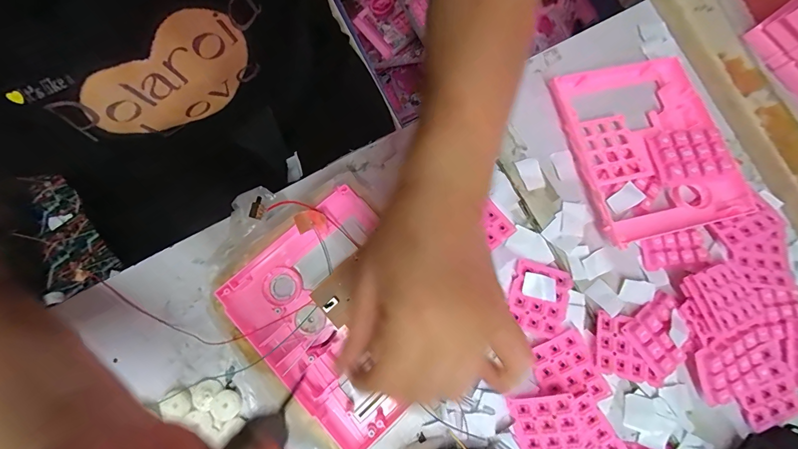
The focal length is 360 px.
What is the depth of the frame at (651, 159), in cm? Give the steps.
Endpoints: (623, 64), (681, 229)
Physical size ~ 15.7 cm
Size in the image = sqrt((681 - 623)**2 + (229 - 64)**2) = 175 px
Depth = focal length * physical size / size in the image = 360 * 15.7 / 175 = 32.3 cm
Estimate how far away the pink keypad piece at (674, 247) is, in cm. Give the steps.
Endpoints: (641, 262), (707, 247)
Physical size ~ 5.9 cm
Size in the image = sqrt((707 - 641)**2 + (262 - 247)**2) = 68 px
Depth = focal length * physical size / size in the image = 360 * 5.9 / 68 = 31.2 cm
